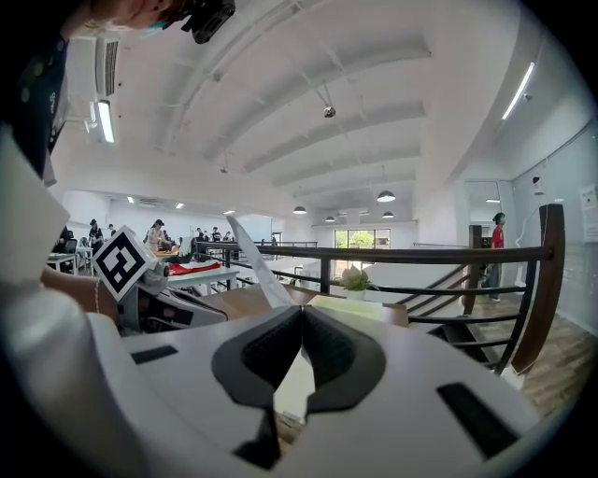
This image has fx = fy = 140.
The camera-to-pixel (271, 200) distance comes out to 542 cm.
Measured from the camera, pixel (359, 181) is 474 cm away.
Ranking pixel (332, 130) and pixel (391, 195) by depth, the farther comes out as pixel (391, 195).
